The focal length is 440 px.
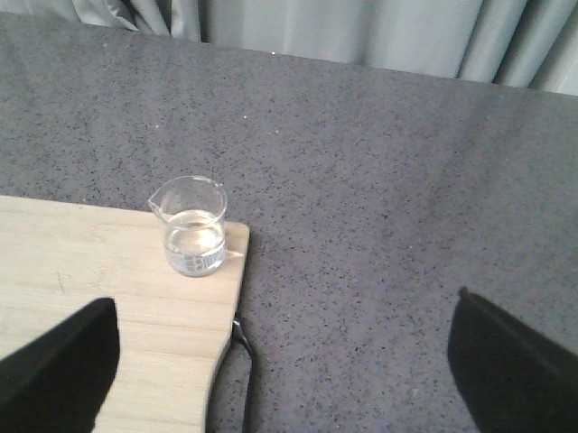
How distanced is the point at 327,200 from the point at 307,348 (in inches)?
5.84

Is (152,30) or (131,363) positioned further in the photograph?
(152,30)

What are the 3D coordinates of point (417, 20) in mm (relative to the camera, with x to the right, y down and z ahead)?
(154, -229, 546)

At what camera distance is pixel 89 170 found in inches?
16.37

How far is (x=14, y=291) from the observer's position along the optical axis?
30.5 cm

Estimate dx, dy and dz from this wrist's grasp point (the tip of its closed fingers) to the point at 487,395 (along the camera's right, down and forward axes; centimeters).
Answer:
(4.3, 1.1, -1.6)

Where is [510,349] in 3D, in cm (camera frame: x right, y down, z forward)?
(4.5, 2.9, 9.1)

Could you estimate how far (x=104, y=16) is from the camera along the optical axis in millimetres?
591

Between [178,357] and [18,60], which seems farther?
[18,60]

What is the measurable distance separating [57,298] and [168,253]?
8.0 cm

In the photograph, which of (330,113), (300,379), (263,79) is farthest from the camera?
(263,79)

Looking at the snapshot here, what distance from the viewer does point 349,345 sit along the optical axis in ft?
1.045

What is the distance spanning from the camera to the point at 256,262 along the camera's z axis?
36.1 cm

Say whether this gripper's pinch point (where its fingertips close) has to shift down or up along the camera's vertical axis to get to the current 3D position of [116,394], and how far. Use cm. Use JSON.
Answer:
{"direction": "down", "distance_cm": 8.0}

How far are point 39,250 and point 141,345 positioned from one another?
0.115m

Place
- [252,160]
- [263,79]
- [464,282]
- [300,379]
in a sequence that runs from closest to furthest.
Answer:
[300,379] → [464,282] → [252,160] → [263,79]

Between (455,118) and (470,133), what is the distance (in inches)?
1.08

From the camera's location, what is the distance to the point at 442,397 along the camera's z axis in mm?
300

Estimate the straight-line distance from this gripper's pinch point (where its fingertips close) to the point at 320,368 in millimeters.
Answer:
205

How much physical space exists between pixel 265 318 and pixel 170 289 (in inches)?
2.86

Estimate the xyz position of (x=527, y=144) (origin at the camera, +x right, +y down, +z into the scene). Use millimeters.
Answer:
(265, -70, 501)

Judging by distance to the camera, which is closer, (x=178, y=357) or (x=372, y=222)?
(x=178, y=357)

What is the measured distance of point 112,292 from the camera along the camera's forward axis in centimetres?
31.1

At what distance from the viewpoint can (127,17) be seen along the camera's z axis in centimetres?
59.1

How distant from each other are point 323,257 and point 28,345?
0.960ft

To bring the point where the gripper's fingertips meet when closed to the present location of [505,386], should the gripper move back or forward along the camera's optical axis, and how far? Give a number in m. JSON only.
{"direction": "back", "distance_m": 0.023}

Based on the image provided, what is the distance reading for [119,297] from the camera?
12.18 inches
